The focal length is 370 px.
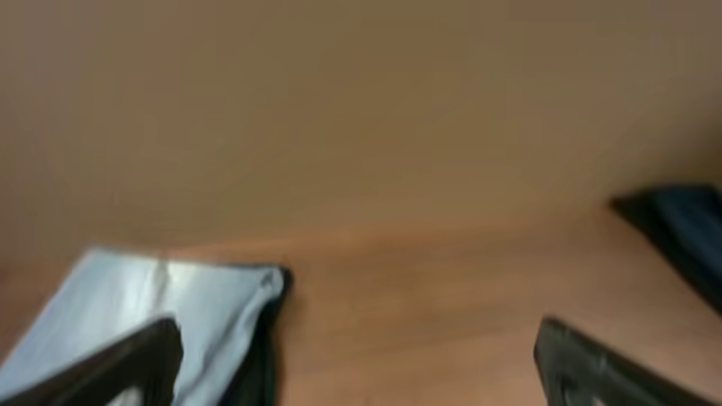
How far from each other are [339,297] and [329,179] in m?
0.174

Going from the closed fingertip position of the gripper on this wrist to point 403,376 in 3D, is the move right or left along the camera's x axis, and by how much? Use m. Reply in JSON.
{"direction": "right", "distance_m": 0.052}

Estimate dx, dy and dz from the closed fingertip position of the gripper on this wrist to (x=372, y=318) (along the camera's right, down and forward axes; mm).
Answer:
(16, 125, 413)

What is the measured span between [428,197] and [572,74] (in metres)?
0.276

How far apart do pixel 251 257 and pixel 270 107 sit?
0.247m

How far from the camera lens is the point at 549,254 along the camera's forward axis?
615mm

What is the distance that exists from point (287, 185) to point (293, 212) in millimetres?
60

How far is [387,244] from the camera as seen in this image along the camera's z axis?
2.012 feet

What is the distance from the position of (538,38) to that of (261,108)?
359mm

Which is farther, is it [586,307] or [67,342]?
[586,307]

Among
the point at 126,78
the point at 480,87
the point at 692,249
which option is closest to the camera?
the point at 126,78

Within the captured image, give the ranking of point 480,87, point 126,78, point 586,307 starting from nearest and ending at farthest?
point 126,78, point 480,87, point 586,307

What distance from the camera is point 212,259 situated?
1.868ft

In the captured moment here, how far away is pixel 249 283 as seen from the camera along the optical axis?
0.446 metres

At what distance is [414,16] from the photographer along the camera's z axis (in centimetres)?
41.0

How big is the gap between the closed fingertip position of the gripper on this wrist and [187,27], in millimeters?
395

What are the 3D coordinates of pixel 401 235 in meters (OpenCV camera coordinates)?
(0.067, 0.053, 0.631)

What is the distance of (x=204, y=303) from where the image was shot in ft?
1.395

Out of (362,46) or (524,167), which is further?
(524,167)

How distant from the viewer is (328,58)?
42.2 cm

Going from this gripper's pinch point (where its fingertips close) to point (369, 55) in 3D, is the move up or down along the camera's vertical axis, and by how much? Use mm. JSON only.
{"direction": "up", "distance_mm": 209}

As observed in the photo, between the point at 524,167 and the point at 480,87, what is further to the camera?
the point at 524,167

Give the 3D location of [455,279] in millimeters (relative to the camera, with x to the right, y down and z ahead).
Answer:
(144, 116, 566)

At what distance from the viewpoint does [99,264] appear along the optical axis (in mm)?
462

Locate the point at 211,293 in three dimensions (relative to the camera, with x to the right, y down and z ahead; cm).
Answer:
(-17.9, 10.7, 43.5)

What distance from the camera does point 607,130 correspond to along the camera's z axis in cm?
59.9

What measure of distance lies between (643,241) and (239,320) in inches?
27.09
